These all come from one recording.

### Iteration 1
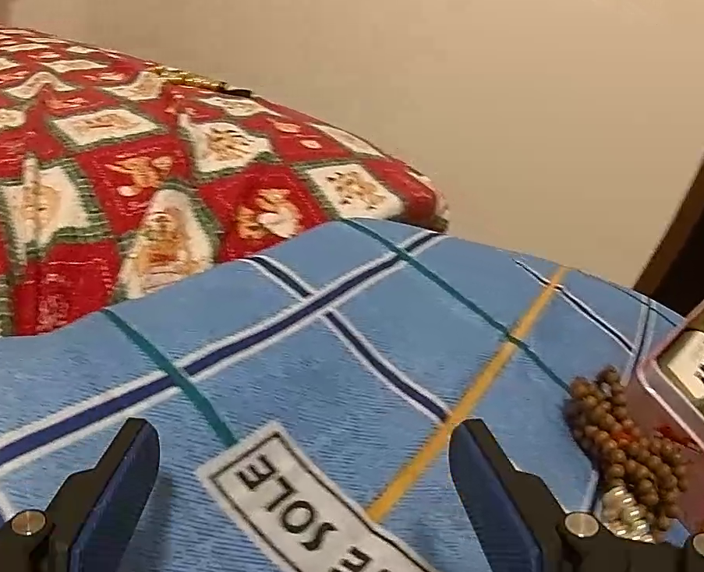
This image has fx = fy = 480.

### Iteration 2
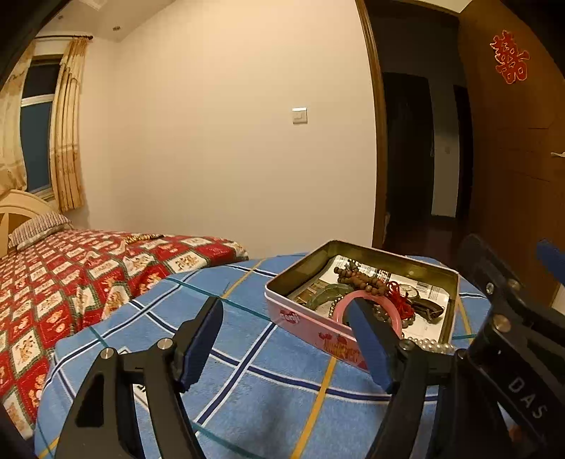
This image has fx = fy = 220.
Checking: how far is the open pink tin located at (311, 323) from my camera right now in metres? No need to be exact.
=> Measured from the camera, the open pink tin located at (311, 323) is 0.19 meters away.
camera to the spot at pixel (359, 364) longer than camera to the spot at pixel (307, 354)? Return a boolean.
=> False
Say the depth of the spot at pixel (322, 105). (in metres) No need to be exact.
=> The spot at pixel (322, 105) has a depth from the camera of 1.03 meters.
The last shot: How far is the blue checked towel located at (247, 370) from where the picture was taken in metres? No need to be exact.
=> The blue checked towel located at (247, 370) lies at roughly 0.18 meters from the camera.
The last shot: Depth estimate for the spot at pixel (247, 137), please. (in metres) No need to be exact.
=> Along the camera's viewing axis, the spot at pixel (247, 137) is 1.20 meters out.
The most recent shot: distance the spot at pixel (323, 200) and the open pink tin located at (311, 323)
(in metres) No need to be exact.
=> As the crow flies, the spot at pixel (323, 200) to the open pink tin located at (311, 323) is 1.12 meters.
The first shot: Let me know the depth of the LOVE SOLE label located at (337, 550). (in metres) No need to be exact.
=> The LOVE SOLE label located at (337, 550) is at a depth of 0.13 meters.
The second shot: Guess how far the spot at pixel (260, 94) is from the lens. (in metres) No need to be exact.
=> The distance between the lens and the spot at pixel (260, 94) is 1.08 meters.
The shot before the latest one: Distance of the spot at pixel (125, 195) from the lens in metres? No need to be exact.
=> Along the camera's viewing axis, the spot at pixel (125, 195) is 0.26 meters out.
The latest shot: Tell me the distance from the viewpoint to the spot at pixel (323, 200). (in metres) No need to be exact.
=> In camera coordinates, the spot at pixel (323, 200) has a depth of 1.25 meters.
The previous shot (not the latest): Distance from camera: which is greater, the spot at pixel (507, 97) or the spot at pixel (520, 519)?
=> Of the pair the spot at pixel (507, 97) and the spot at pixel (520, 519), the one farther out is the spot at pixel (507, 97).
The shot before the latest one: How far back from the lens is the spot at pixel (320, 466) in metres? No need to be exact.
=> The camera sees the spot at pixel (320, 466) at a depth of 0.15 meters.
